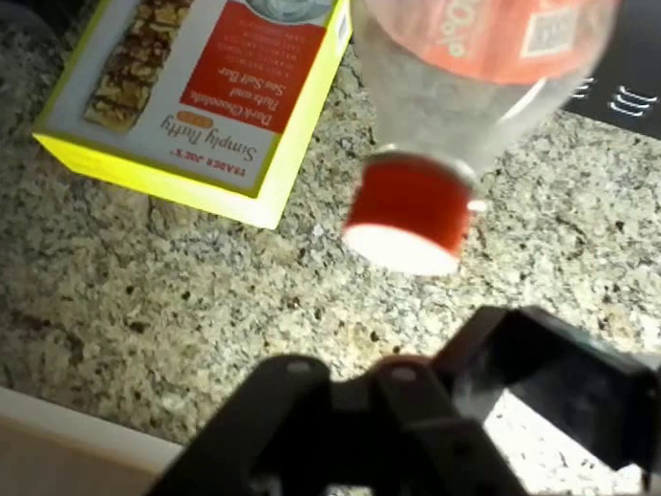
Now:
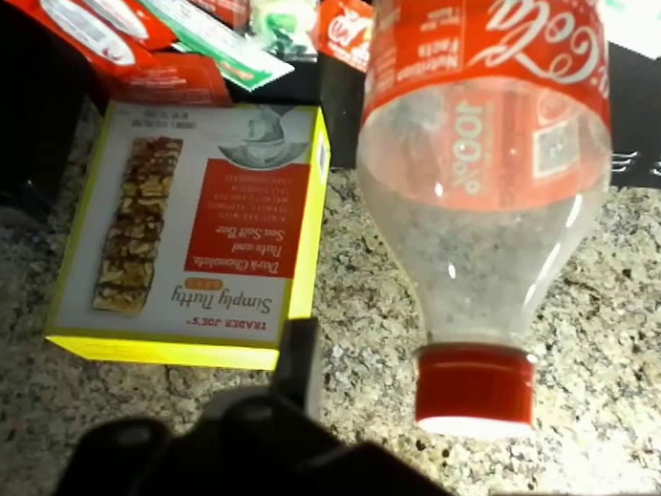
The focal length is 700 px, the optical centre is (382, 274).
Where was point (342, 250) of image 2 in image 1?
[346, 136]
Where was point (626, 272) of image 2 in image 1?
[618, 224]
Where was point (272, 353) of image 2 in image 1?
[245, 200]
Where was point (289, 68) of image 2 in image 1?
out of view
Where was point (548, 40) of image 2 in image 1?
out of view
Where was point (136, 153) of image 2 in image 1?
out of view
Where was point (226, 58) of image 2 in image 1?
out of view
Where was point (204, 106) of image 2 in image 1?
out of view
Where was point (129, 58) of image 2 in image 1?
out of view
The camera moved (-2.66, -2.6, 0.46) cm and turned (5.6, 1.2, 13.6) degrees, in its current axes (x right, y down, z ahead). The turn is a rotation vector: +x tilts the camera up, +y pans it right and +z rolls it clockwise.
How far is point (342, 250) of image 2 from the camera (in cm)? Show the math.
In image 1: (346, 136)
Lens distortion: small
Corrected for the turn = (346, 136) rotated by (-5.6, -1.2, -13.6) degrees = (309, 219)
Shift in x = 309 - 342 = -33 px
Pixels from centre = 309 - 382 = -73 px
Depth = (focal length * move right - pixels from centre * move ahead) / shift = (700 * (-2.66) - (-73) * 0.46) / (-33) = (-1862 - (-33.58)) / (-33) = -1828.42 / (-33) = 55.4 cm
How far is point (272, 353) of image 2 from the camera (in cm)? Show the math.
In image 1: (245, 200)
Lens distortion: small
Corrected for the turn = (245, 200) rotated by (-5.6, -1.2, -13.6) degrees = (225, 304)
Shift in y = 304 - 353 = -49 px
Pixels from centre = 304 - 274 = 30 px
Depth = (focal length * move down - pixels from centre * move ahead) / shift = (700 * (-2.6) - 30 * 0.46) / (-49) = (-1820 - 13.8) / (-49) = -1833.8 / (-49) = 37.4 cm
